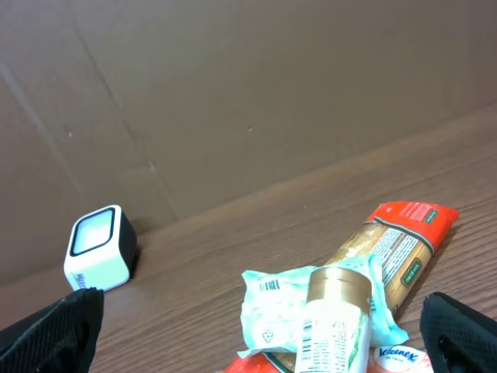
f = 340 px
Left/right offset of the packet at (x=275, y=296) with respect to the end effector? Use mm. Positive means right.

11

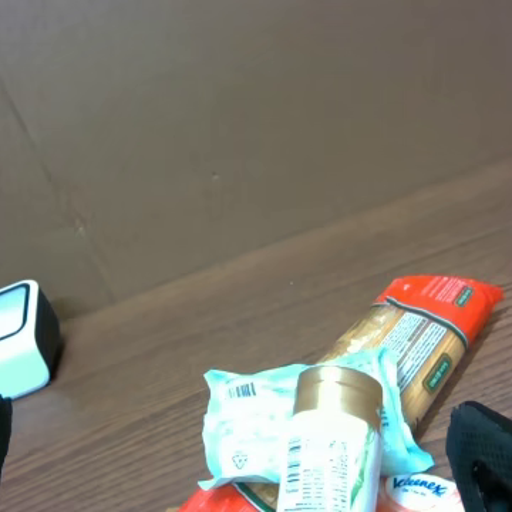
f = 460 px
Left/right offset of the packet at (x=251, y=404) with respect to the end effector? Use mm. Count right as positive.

13

